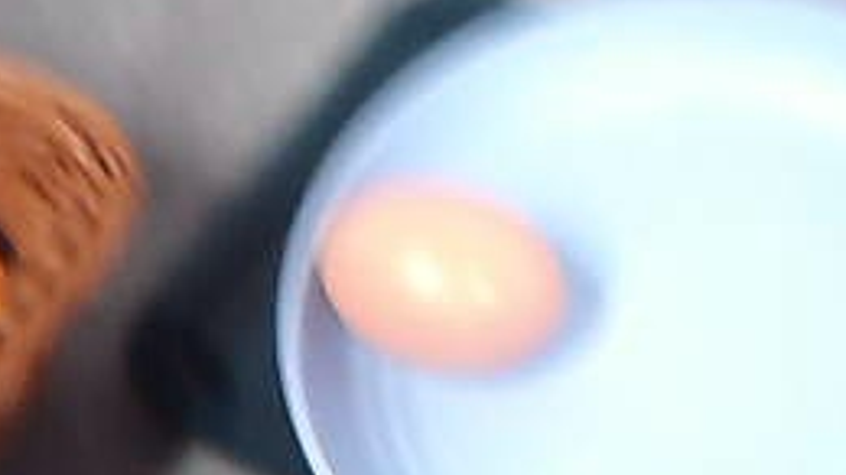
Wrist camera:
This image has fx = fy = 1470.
Prompt: Do you know how wide the pinkish-tan egg is? (Unit: millimetres)
Response: 43

Prompt: How long is the pinkish-tan egg, as best you can tell? (Unit: millimetres)
Response: 60

Prompt: How far does the plate lie from the point of view of this shot? (Unit: millimetres)
Response: 355

Prompt: How far is the pinkish-tan egg at pixel x=437, y=274 away from the plate at pixel x=818, y=427? (Unit: millimetres)
Response: 98

